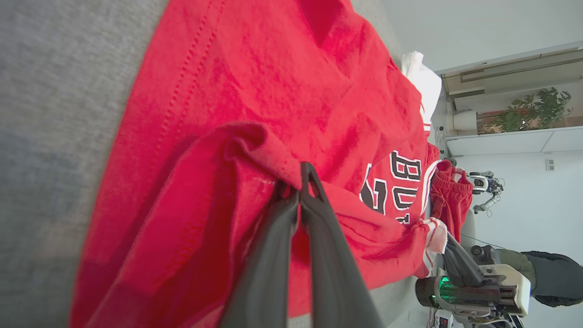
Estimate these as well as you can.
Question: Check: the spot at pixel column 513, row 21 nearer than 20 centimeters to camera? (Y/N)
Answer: N

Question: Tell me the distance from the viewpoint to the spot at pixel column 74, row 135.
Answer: About 5.6 centimeters.

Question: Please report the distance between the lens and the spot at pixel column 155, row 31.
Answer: Around 6.8 centimeters.

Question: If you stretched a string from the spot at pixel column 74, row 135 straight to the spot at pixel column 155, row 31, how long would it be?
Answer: Looks like 3.9 centimeters.

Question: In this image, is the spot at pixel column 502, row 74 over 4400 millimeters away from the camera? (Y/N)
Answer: N

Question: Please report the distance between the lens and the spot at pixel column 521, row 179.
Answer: That's 252.1 centimeters.

